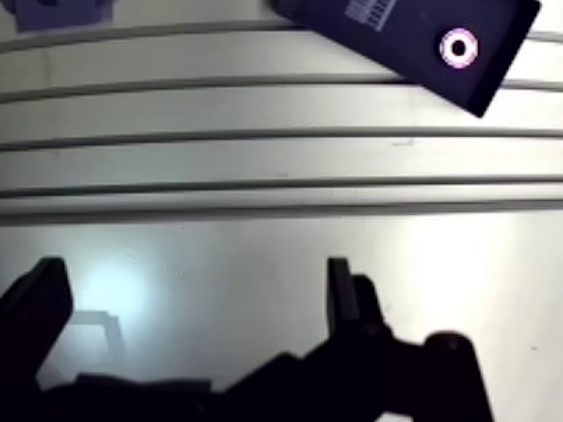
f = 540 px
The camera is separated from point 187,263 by 0.529 m.
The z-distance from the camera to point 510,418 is 0.649 m.
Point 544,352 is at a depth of 0.604 m.
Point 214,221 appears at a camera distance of 0.512 m.
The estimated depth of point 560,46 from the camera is 0.461 m.
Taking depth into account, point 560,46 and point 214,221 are 0.385 m apart.
